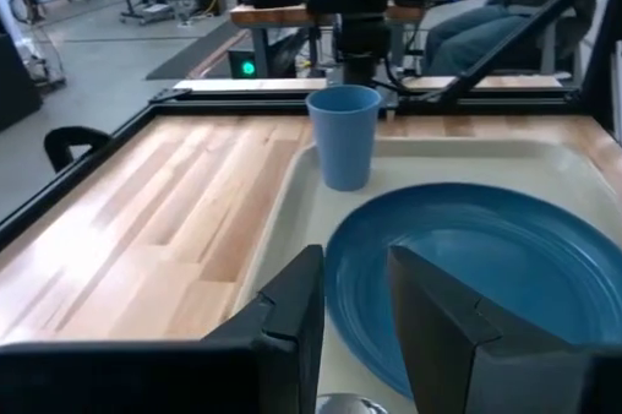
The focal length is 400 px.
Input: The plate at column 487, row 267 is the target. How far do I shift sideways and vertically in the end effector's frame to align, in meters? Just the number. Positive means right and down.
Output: (0.132, 0.126)
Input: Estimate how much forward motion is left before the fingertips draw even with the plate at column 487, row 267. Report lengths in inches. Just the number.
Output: 8.6
